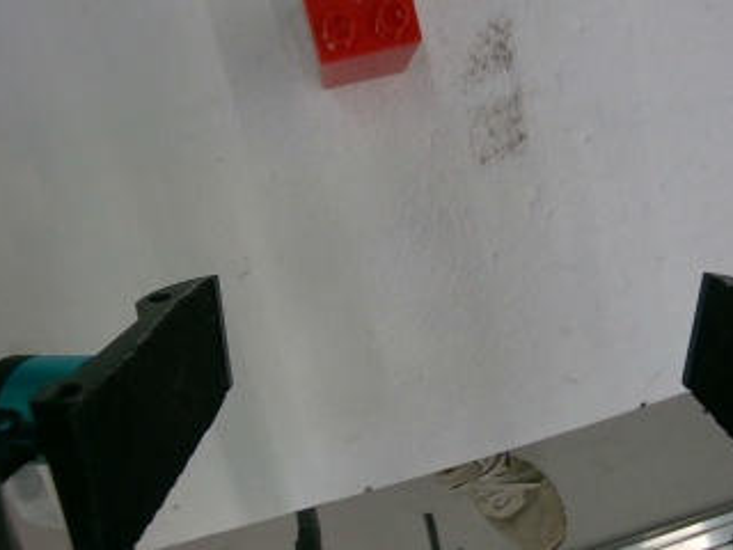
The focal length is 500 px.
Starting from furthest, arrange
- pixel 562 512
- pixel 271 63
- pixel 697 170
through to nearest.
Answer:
pixel 562 512
pixel 697 170
pixel 271 63

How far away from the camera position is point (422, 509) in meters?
0.672

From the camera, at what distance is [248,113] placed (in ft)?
0.619

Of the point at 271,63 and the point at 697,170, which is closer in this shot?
the point at 271,63

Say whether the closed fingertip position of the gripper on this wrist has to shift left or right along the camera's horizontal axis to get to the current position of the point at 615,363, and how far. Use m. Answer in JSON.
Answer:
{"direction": "right", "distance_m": 0.096}

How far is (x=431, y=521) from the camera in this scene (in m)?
0.675

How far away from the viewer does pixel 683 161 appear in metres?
0.207

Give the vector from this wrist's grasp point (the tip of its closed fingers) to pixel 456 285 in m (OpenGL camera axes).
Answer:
(0.021, 0.002, -0.094)

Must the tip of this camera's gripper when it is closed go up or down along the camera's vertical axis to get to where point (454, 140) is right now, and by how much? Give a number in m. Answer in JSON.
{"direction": "up", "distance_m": 0.060}

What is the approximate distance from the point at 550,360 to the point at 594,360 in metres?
0.021

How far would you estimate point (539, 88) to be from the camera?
19.6 cm

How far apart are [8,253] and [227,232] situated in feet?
0.257

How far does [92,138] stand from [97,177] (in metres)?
0.014

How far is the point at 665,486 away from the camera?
28.35 inches

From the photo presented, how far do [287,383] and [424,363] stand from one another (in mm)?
57

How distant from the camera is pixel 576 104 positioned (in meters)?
0.199

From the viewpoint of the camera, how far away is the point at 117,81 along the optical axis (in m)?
0.183

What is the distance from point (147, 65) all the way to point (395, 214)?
0.342 feet

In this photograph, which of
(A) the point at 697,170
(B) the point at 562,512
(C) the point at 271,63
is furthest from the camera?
(B) the point at 562,512

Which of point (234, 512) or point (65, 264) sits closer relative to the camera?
point (65, 264)

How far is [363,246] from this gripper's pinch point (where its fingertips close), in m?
0.092

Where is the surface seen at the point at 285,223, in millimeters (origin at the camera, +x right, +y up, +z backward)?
(-31, 20, -196)

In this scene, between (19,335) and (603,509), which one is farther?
(603,509)

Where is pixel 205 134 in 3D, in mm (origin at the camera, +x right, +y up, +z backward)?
(-59, 52, -189)

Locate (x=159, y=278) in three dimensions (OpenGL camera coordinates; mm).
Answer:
(-79, -1, -196)

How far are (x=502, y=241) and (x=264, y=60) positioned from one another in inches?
4.57

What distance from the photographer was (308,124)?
191 mm
